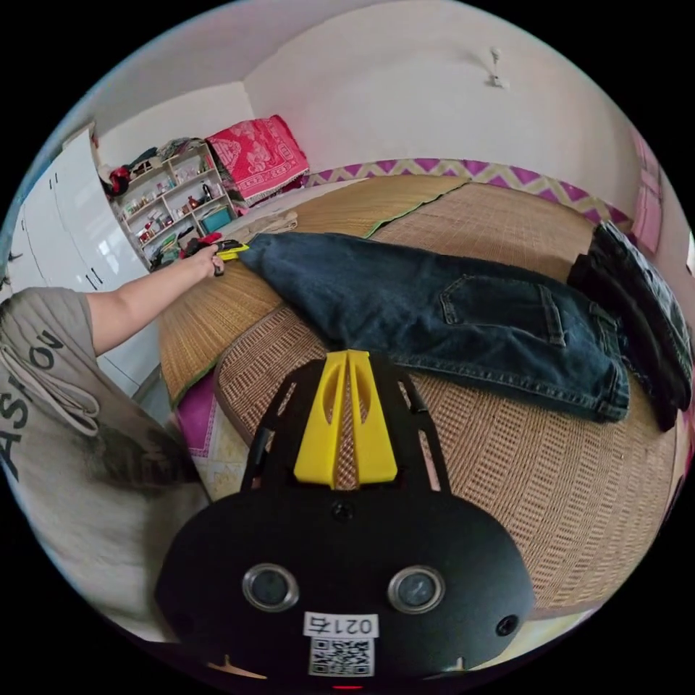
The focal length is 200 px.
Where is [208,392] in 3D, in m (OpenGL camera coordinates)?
(-0.289, -0.076, -0.357)

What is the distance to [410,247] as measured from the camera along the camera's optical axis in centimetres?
48.4

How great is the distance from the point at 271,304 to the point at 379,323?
0.28m

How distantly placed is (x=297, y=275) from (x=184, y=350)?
358 millimetres

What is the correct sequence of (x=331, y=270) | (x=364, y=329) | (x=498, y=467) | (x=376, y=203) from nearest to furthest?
(x=498, y=467)
(x=364, y=329)
(x=331, y=270)
(x=376, y=203)

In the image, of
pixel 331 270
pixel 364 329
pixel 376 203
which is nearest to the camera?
pixel 364 329

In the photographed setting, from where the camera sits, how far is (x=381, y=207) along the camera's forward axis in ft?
2.69

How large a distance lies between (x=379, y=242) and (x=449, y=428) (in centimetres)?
49.7

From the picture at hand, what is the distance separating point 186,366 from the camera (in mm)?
391

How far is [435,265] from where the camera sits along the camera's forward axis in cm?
41.3

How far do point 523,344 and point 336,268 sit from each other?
1.412 feet

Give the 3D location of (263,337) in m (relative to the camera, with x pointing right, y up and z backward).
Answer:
(-0.176, 0.036, -0.396)

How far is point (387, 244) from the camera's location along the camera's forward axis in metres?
0.51

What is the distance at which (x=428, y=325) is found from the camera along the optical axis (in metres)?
0.31

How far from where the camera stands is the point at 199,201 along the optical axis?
68.80 inches

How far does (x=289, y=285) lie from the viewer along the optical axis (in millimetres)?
476

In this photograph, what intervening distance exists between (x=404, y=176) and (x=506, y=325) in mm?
2066

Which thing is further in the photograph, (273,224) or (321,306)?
(273,224)

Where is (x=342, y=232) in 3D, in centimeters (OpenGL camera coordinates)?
(-2.8, 43.6, -66.1)

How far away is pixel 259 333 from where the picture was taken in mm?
404

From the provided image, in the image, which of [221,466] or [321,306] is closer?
[221,466]

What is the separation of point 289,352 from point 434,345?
0.24 metres
